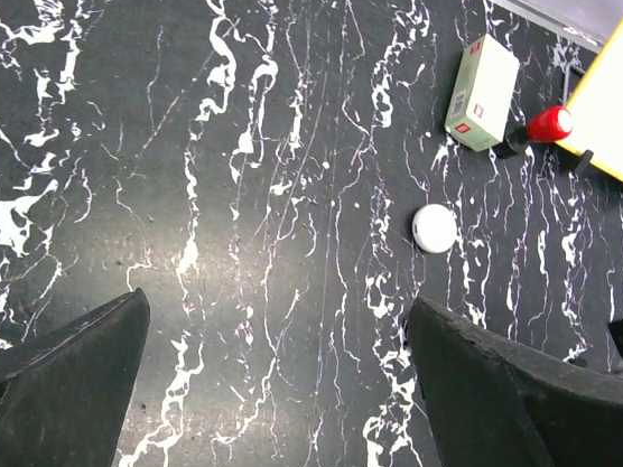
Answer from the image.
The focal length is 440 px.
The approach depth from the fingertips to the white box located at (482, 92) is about 33 centimeters.
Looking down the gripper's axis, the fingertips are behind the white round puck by 21 centimeters.
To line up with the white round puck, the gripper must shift right.
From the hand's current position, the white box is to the right.
